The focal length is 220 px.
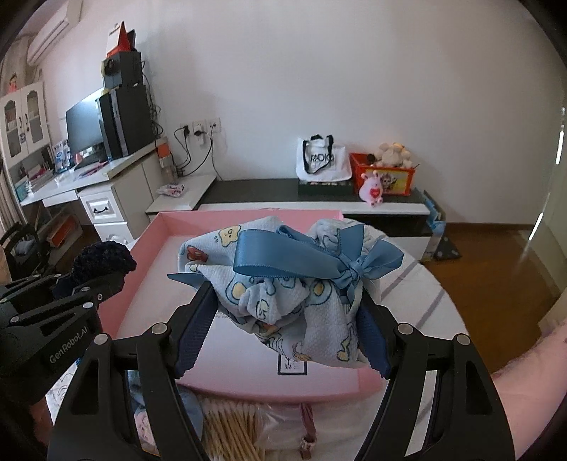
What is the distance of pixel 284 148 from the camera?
119.9 cm

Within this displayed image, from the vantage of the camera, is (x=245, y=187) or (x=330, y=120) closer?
(x=330, y=120)

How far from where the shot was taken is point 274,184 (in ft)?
4.11

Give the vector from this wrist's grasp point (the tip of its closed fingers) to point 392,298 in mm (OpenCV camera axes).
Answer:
(135, 45, 104)

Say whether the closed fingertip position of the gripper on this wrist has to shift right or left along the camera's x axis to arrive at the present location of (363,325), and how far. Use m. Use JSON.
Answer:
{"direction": "right", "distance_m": 0.036}

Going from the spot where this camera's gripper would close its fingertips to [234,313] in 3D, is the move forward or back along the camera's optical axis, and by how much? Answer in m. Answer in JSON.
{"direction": "back", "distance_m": 0.022}

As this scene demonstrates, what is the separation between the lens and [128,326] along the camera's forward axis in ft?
0.67

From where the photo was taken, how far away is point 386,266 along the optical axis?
103mm

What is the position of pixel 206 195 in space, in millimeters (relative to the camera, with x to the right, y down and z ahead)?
(-416, -195, 1178)

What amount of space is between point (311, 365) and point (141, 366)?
16.6 cm

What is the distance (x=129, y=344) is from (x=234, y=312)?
0.186 ft

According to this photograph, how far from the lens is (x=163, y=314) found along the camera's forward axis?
0.23m

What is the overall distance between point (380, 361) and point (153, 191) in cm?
134.9

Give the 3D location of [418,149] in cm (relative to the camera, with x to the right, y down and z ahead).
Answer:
(86.7, -51.2, 111.5)

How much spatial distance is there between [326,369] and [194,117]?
134.0cm

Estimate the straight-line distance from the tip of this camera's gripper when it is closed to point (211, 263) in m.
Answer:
0.05

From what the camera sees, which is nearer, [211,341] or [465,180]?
[211,341]

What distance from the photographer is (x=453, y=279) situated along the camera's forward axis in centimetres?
109.7

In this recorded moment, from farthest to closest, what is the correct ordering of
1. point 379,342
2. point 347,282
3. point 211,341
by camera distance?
point 211,341 > point 347,282 > point 379,342

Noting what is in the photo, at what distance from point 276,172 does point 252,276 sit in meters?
1.25

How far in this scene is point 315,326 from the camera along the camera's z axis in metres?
0.09

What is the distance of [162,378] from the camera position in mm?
47

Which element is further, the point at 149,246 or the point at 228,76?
the point at 228,76

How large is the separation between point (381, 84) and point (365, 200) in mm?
675

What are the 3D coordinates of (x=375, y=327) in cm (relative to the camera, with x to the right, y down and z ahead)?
(3.7, 3.8, 7.5)

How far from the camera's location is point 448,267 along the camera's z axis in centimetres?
118.2

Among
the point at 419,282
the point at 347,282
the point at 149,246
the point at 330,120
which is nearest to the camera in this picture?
the point at 347,282
